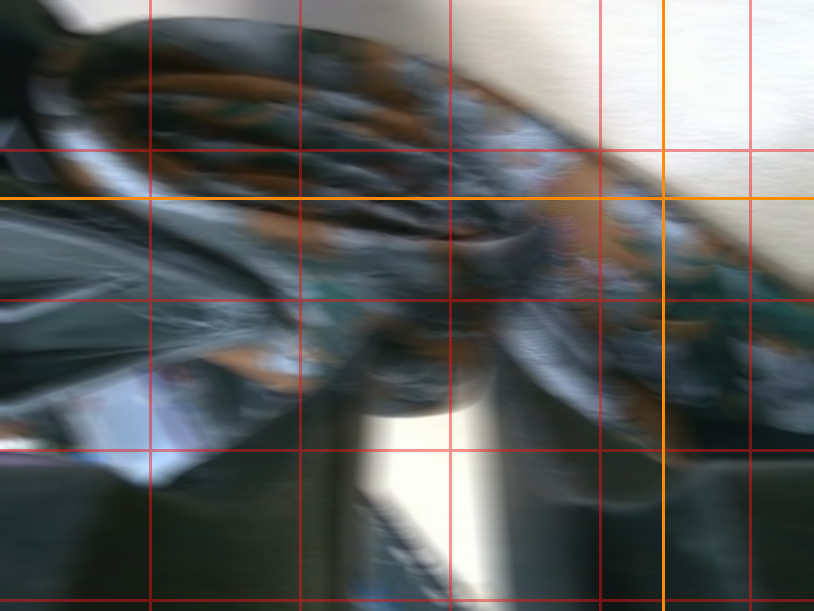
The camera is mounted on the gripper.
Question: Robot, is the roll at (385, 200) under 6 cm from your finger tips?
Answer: yes

